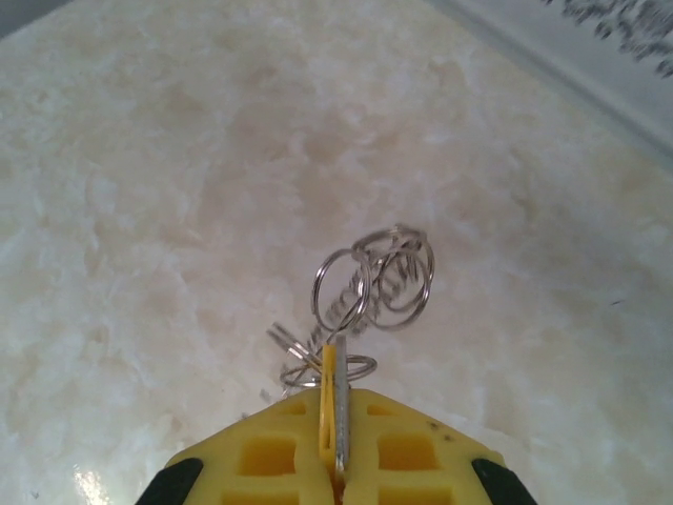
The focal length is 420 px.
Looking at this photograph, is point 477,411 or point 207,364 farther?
point 207,364

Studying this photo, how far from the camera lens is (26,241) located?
0.35 m

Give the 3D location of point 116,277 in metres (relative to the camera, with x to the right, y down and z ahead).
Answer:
(-0.180, 0.017, 0.336)

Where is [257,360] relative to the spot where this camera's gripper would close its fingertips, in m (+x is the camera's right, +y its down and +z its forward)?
(-0.059, 0.041, 0.212)

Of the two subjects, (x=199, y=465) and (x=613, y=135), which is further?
(x=613, y=135)

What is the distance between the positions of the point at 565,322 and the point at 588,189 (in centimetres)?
11.9

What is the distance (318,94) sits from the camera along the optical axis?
39.6cm

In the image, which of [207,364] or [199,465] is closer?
[199,465]

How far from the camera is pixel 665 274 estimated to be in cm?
31.3

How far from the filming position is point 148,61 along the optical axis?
42.4cm

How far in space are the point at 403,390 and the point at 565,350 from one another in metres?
0.12

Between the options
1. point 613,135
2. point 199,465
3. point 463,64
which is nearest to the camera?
point 199,465

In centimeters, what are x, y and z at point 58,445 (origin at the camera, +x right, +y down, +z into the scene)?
(-19.7, 13.4, 29.0)

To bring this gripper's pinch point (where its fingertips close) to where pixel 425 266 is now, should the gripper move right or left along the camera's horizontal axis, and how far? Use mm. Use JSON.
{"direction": "right", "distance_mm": 69}

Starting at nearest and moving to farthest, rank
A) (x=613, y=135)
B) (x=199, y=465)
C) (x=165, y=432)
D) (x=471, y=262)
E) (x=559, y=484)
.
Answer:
(x=199, y=465) → (x=559, y=484) → (x=165, y=432) → (x=471, y=262) → (x=613, y=135)

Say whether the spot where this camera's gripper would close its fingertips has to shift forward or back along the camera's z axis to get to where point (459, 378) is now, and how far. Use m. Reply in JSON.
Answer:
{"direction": "forward", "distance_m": 0.200}

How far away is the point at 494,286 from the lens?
1.039 ft

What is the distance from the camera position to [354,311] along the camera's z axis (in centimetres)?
31.5

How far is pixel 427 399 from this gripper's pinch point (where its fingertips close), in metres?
0.22

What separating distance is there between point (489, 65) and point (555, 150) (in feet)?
0.36

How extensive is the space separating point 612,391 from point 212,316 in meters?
0.29

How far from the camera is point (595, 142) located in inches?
14.15

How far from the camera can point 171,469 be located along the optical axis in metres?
0.06

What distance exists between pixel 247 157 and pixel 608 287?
314 mm

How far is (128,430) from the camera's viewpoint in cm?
29.1

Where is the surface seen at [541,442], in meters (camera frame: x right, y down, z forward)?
(0.137, 0.124, 0.275)

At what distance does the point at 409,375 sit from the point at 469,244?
0.374 feet
